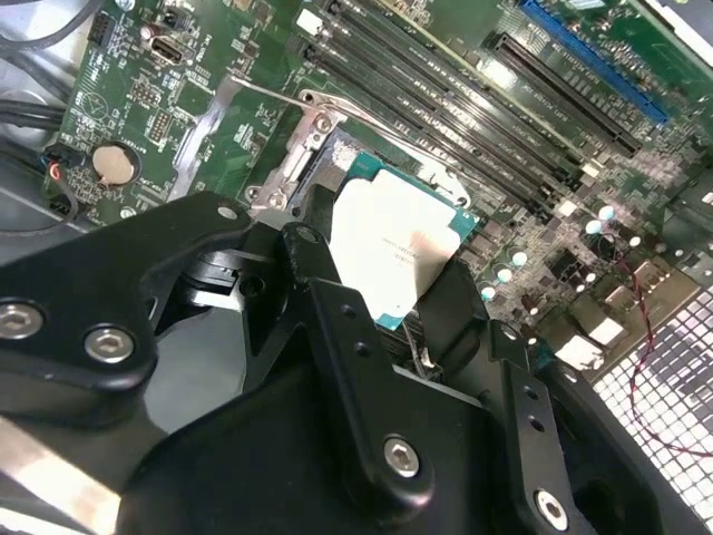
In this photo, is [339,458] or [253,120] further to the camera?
[253,120]

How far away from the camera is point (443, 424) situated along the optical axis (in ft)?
0.270

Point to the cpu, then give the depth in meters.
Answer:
(390, 251), 0.146 meters

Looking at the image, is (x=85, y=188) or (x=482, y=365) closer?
(x=482, y=365)

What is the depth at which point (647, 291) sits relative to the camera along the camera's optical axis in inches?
9.58

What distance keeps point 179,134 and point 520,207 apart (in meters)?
0.181

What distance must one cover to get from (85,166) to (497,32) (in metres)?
0.214

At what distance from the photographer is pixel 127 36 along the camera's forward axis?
19.9cm

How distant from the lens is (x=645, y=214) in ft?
0.788

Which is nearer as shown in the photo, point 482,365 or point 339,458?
point 339,458

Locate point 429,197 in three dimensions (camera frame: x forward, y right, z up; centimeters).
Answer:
(13.9, 2.3, 2.1)

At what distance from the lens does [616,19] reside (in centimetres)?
14.6

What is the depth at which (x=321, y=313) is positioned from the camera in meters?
0.082

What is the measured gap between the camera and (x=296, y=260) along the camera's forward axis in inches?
3.94

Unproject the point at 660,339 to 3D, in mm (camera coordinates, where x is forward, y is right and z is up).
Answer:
(227, 159, -39)

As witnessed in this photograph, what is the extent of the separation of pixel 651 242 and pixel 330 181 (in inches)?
7.13

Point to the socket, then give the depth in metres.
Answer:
(324, 167), 0.223 metres

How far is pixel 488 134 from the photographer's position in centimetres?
21.8

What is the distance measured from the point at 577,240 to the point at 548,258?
18 mm
